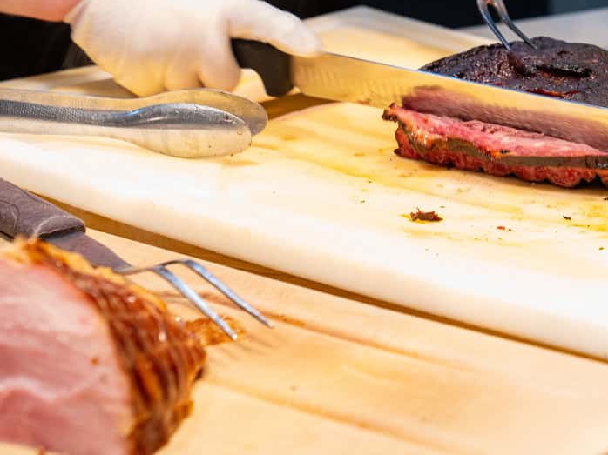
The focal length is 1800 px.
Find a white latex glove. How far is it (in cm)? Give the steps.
Location: (173, 22)
Endpoints: (73, 8), (320, 45)
Span in pixels = sqrt((320 - 73)^2 + (45 - 8)^2) = 250 px
Actual span ≈ 17.2 cm
Distance from the camera = focal length * actual span / span in pixels = 1800 * 17.2 / 250 = 123.8 cm
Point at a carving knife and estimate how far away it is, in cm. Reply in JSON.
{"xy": [496, 107], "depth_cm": 113.7}
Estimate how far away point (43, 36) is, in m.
1.42
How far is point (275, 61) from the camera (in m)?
1.25
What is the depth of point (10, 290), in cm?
88.7
